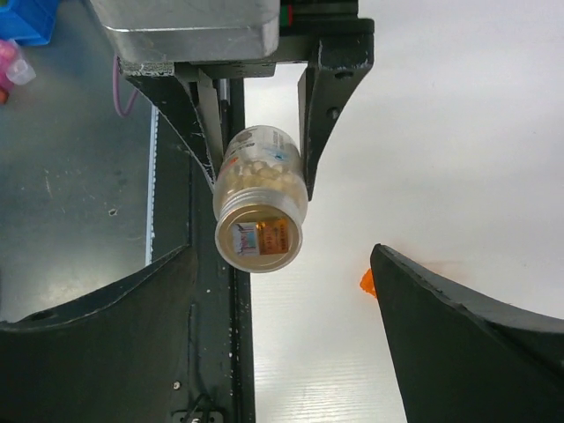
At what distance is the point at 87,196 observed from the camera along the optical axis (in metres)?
0.551

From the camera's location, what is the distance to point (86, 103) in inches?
23.60

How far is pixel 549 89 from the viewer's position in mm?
481

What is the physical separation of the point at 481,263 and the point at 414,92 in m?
0.261

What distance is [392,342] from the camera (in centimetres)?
12.3

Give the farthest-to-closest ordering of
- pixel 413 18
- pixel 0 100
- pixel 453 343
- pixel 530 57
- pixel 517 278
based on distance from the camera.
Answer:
1. pixel 0 100
2. pixel 413 18
3. pixel 530 57
4. pixel 517 278
5. pixel 453 343

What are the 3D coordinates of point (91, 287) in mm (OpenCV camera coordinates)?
(-291, 111, 510)

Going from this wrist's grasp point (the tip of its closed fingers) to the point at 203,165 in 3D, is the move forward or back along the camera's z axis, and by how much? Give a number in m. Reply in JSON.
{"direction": "forward", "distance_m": 0.048}

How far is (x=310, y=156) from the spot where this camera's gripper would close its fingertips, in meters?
0.071

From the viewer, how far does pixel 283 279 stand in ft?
1.549

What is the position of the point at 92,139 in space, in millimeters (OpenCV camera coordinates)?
(-326, -125, 578)

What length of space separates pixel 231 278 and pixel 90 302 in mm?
406

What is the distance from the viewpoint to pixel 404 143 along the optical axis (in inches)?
19.48

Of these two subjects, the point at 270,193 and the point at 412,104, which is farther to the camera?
the point at 412,104

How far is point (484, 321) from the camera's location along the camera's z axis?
0.069 meters

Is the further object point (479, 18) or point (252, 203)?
point (479, 18)

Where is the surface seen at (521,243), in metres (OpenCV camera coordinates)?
(0.301, 0.039, 0.436)

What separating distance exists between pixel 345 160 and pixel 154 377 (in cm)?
43.8

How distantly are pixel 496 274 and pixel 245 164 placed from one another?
1.309ft

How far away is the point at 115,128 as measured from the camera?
0.576m

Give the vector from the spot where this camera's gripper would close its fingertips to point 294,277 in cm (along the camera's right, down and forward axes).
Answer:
(1.3, 7.0, 32.1)

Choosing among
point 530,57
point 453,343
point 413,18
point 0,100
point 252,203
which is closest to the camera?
point 453,343

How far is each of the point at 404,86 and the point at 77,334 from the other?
1.791 feet

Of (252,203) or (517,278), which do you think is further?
(517,278)

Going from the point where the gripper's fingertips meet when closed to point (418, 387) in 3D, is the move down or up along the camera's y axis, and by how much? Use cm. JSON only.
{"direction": "down", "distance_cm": 3.3}

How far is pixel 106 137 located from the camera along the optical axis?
1.884ft

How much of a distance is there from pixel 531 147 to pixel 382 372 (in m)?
0.362
